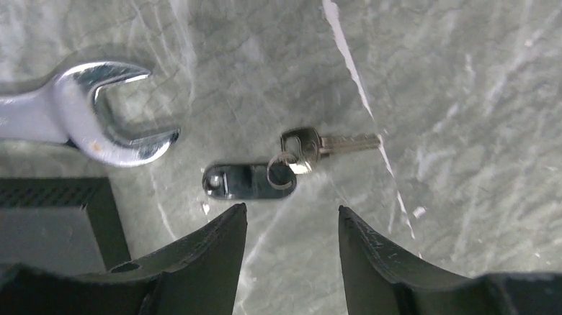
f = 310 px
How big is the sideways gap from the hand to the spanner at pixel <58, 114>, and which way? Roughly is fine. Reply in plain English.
The left/right gap between the gripper fingers and the spanner at pixel <58, 114> measures 10 cm to the left.
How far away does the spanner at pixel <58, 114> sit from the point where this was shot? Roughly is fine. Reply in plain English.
Seen from the camera, the spanner at pixel <58, 114> lies at a depth of 13 cm.
